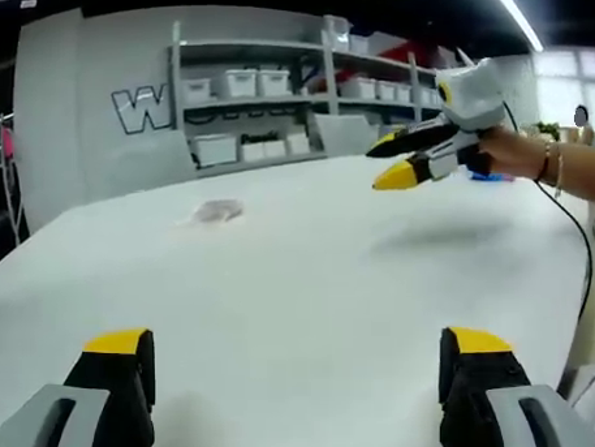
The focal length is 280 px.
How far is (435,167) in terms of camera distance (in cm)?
27.2

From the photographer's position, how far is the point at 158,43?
2.185 meters

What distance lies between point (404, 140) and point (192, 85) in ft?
7.672

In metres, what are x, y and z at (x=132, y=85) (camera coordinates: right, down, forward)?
(-1.676, -1.378, 2.163)

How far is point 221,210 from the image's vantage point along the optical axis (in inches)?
20.94

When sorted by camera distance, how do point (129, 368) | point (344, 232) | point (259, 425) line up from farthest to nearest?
point (344, 232) > point (259, 425) > point (129, 368)

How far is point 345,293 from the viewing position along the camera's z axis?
218 millimetres

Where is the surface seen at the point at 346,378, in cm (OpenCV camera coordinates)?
(2.7, 8.5, 13.2)

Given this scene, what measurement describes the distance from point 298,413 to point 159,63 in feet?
10.198

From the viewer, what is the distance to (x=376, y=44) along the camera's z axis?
11.331ft

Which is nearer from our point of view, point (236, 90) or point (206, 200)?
point (206, 200)

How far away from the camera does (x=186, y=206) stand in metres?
0.613

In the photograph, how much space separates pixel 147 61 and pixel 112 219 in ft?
8.352

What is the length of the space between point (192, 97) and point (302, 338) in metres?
2.465

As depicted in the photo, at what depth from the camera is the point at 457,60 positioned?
3.980 m

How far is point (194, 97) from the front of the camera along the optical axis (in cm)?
212.5

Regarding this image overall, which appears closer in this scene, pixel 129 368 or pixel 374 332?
pixel 129 368
